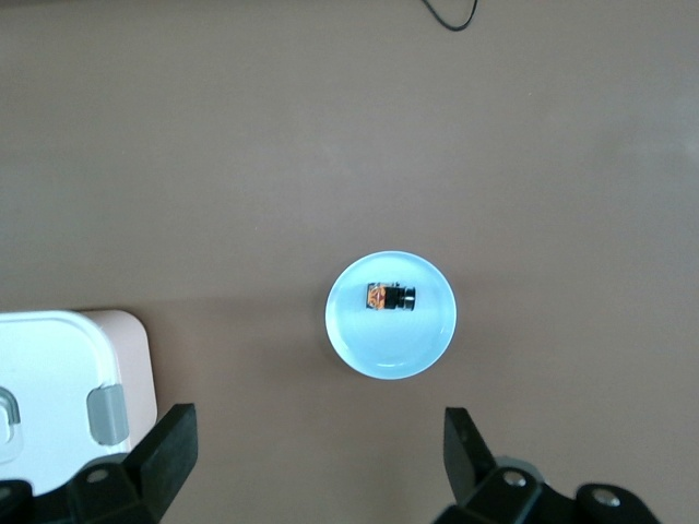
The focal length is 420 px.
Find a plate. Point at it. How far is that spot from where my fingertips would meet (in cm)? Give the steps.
Where the fingertips would meet: pixel (324, 417), depth ≈ 16.4 cm
Plate: pixel (389, 344), depth ≈ 61.5 cm
Ahead = object depth - fingertip depth = 61.5 - 16.4 = 45.1 cm
Right of the fingertips ≈ 6.5 cm
Down from the fingertips ≈ 5.8 cm
Distance = √(ahead² + right² + down²) = √(45.1² + 6.5² + 5.8²) = 45.9 cm
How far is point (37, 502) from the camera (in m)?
0.104
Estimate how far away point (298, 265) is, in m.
0.608
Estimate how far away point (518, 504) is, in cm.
9.5
